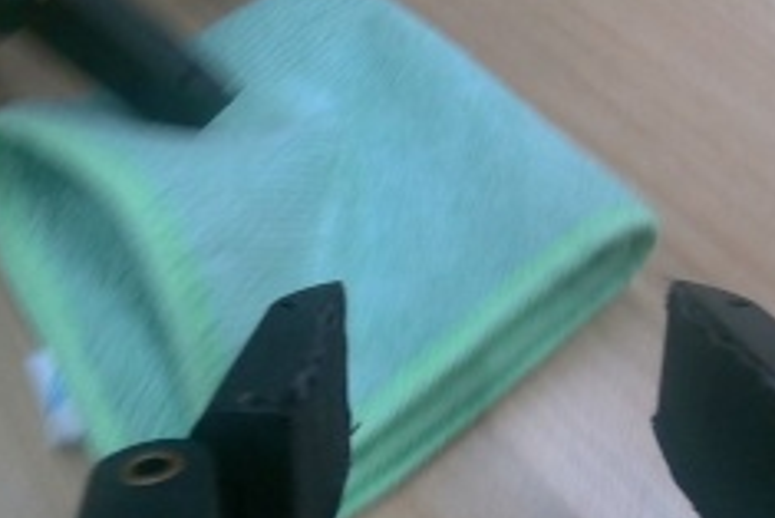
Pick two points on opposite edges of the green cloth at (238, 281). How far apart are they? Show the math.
True span ≈ 11.9 cm
Opposite edges: (63, 368), (548, 129)
Span in pixels = √((548 - 63)² + (368 - 129)²) = 541 px
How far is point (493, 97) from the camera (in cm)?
17.7
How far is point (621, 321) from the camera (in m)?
0.170
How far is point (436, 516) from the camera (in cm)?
15.0
